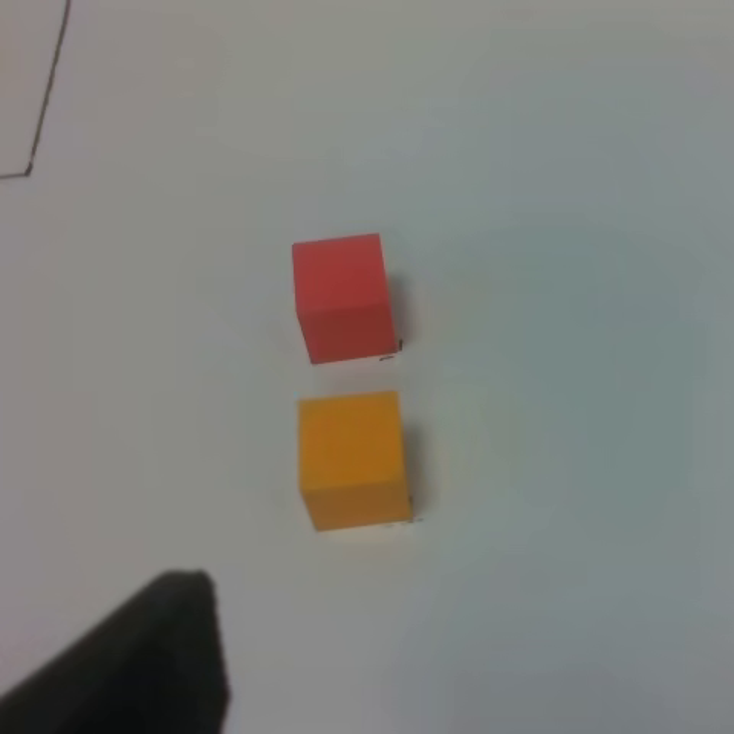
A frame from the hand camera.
**Relative to the hand, does the red cube at [340, 295] fall on the left or right? Reply in plain English.**
Aligning the TCP with the red cube at [340, 295] requires a shift to the left.

**Left of the end effector or right of it, where's the orange cube at [354, 456]? Reply in plain English.**
To grasp the orange cube at [354, 456], the jaws have to slide left.

**Give the depth of the red cube at [340, 295] relative to the camera. In meters, please. Roughly is fine. Reply in plain English.**
From where the picture was taken, the red cube at [340, 295] is about 0.40 meters away.

**Along the tool's pointing axis, how far past the tip is the orange cube at [354, 456] (meters)? Roughly is fine. Reply in plain English.**
The along-axis distance from the fingertips to the orange cube at [354, 456] works out to 0.22 meters.

